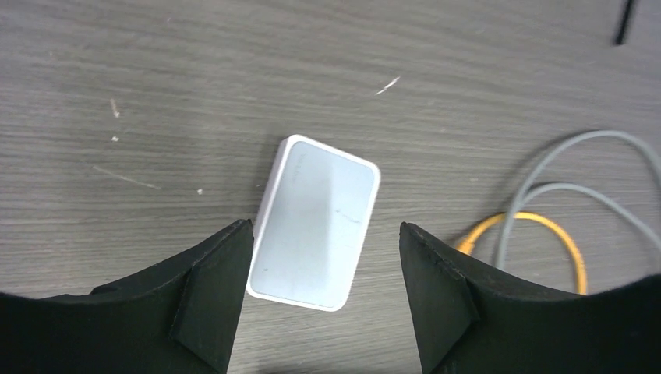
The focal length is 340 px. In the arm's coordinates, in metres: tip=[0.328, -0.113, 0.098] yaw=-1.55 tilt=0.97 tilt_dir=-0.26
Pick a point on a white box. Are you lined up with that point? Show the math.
White box: at (319, 194)
Spot straight below the gripper: (286, 222)
Error right in the picture ≈ 0.021 m
Error up in the picture ≈ 0.018 m
Picture right, in the arm's axes = (cos(yaw), sin(yaw)) = (cos(-1.55), sin(-1.55)) = (0.021, -1.000)
Picture up, in the arm's axes = (-sin(yaw), cos(yaw)) = (1.000, 0.021)
Move = error right × picture right + error up × picture up = 0.021 × (0.021, -1.000) + 0.018 × (1.000, 0.021) = (0.018, -0.021) m
Goal = tip + move = (0.328, -0.113) + (0.018, -0.021) = (0.346, -0.134) m
Distance to move = √(0.018² + (-0.021)²) = 0.028 m
Lined up (within 0.02 m)? 0.028 ≥ 0.02, so no
